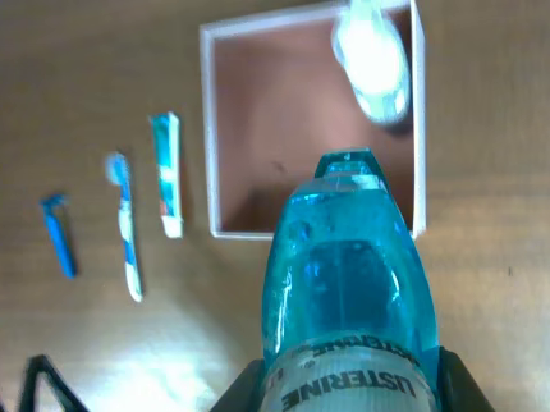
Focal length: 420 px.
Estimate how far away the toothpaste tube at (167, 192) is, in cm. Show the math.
Physical size ~ 15.0 cm
Endpoints: (164, 113), (169, 237)
Size in the image = sqrt((169 - 164)**2 + (237 - 113)**2) = 124 px
Distance from the camera = focal length * physical size / size in the image = 420 * 15.0 / 124 = 50.8 cm
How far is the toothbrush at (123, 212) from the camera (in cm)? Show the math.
Physical size ~ 19.0 cm
Endpoints: (115, 152), (136, 299)
Size in the image = sqrt((136 - 115)**2 + (299 - 152)**2) = 148 px
Distance from the camera = focal length * physical size / size in the image = 420 * 19.0 / 148 = 53.9 cm
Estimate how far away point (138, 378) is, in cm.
55.7
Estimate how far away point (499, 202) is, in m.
0.399
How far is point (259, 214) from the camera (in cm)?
47.7
